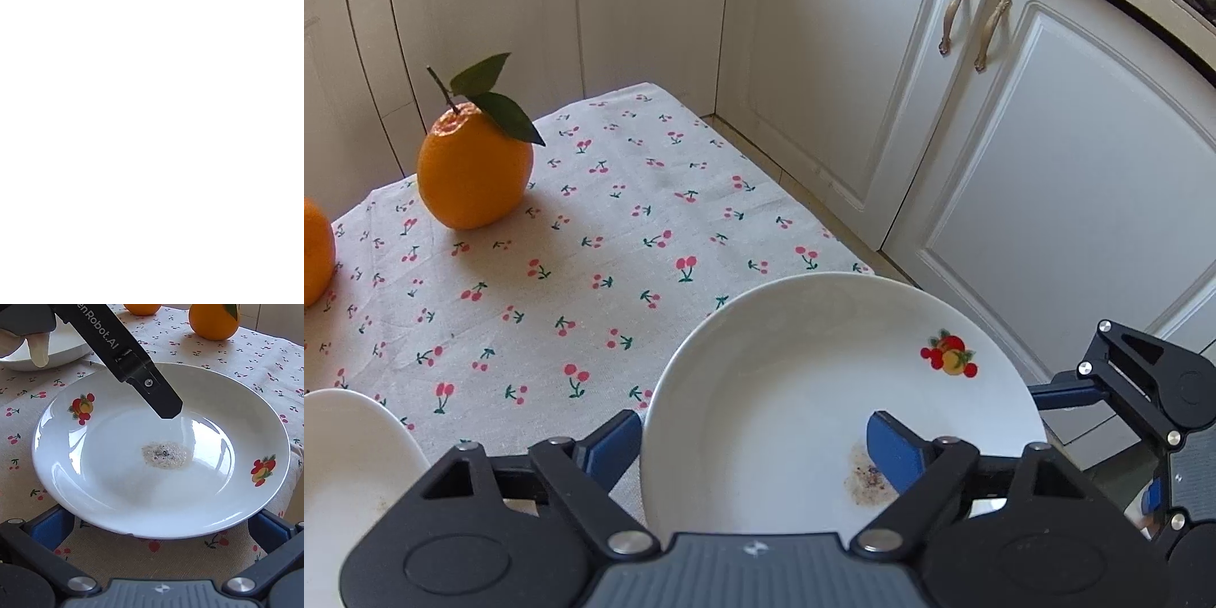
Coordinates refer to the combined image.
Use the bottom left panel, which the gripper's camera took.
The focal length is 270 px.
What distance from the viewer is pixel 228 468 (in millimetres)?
177

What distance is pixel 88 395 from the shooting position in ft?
0.677

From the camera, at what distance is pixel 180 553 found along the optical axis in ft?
0.496

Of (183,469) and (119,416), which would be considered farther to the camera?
(119,416)

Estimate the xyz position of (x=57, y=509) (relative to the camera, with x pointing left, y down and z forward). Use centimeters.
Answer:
(4.4, 2.5, 12.0)

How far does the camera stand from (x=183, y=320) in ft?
1.483

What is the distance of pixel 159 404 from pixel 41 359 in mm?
102

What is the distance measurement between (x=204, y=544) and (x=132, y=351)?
11.7 centimetres

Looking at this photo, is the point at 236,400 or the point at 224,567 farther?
the point at 236,400

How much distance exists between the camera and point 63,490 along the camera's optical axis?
139mm

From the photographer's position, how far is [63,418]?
0.187 metres

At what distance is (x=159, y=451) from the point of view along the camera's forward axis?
0.622ft

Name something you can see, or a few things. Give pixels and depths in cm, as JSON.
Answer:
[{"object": "plate", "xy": [117, 477], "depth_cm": 17.2}, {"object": "table", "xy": [262, 368], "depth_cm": 31.8}]

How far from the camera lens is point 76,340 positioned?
1.228 feet

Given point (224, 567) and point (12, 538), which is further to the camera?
point (224, 567)

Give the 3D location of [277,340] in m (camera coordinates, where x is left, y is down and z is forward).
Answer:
(-0.220, -0.204, 0.410)

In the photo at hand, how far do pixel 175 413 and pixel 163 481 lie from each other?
0.044 metres

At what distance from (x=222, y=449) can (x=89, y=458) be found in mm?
94
